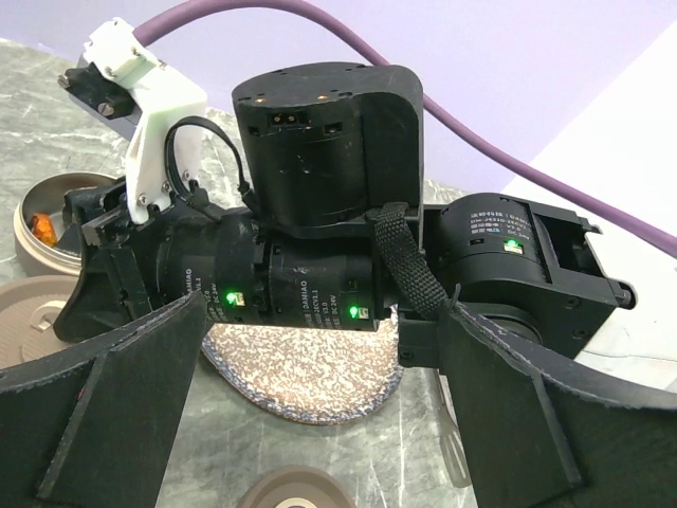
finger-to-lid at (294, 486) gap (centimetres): 26.6
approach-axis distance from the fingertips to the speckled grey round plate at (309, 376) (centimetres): 9.6
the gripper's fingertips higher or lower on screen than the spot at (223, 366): higher
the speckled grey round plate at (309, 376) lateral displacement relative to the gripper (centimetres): left: 2.4
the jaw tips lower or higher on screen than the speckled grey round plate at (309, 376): higher
